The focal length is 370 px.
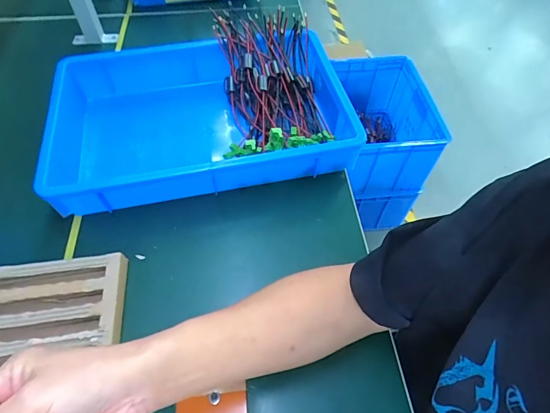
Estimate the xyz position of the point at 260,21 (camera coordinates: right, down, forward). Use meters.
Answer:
(-0.023, -0.298, 0.600)

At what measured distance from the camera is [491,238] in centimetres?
26.4

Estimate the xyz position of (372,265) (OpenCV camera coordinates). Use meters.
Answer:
(0.094, 0.057, 0.360)

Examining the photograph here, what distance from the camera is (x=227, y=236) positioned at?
50.8 centimetres

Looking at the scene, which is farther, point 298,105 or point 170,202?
point 298,105

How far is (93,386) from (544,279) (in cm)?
30.2

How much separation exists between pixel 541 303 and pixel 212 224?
38.1 centimetres

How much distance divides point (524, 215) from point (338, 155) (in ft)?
0.95

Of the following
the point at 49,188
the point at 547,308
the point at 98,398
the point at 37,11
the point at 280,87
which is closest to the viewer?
the point at 547,308

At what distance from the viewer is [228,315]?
1.088ft

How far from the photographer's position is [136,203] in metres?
0.52

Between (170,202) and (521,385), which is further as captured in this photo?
(170,202)

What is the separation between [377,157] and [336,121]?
479mm

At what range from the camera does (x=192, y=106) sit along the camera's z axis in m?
0.65

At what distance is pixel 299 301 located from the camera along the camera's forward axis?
350 mm

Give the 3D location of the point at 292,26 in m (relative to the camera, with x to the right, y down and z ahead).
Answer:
(0.029, -0.295, 0.608)

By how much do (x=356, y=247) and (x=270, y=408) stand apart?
0.742ft

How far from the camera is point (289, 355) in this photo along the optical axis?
13.59 inches

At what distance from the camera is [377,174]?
106.5 centimetres

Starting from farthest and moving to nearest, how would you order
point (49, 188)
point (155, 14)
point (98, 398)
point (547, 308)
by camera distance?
point (155, 14)
point (49, 188)
point (98, 398)
point (547, 308)

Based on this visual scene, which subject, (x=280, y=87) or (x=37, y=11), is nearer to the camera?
(x=280, y=87)

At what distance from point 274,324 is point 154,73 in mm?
492

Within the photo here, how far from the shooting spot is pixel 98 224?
505 millimetres
